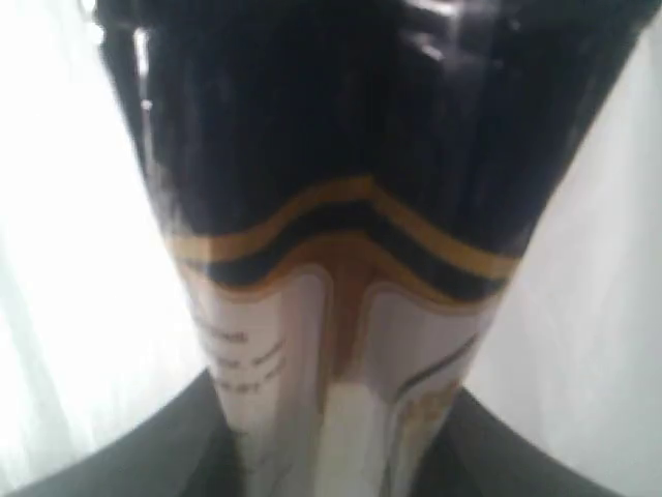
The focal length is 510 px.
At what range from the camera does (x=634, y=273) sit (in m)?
0.558

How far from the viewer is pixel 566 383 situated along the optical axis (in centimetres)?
60.3

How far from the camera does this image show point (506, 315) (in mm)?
610

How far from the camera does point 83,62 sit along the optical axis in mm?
532

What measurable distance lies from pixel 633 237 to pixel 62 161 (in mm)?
625

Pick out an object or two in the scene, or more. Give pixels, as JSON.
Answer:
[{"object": "long dark-blue noodle packet", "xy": [341, 124]}]

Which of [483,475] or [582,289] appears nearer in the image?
[483,475]

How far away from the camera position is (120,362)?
24.32 inches

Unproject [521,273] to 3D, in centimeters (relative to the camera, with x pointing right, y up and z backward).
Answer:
(22.3, -5.4, -59.5)

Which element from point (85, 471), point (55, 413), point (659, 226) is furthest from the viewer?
point (55, 413)

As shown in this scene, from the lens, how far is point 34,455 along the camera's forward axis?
0.683 m

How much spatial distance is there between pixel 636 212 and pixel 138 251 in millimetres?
543

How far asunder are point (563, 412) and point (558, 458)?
6.0 cm

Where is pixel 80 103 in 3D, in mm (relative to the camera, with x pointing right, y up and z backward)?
(-264, 131, -544)

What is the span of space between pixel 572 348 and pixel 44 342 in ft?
2.072

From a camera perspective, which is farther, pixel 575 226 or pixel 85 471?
pixel 575 226

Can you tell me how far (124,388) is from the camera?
2.052 feet

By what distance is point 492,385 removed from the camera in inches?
24.89
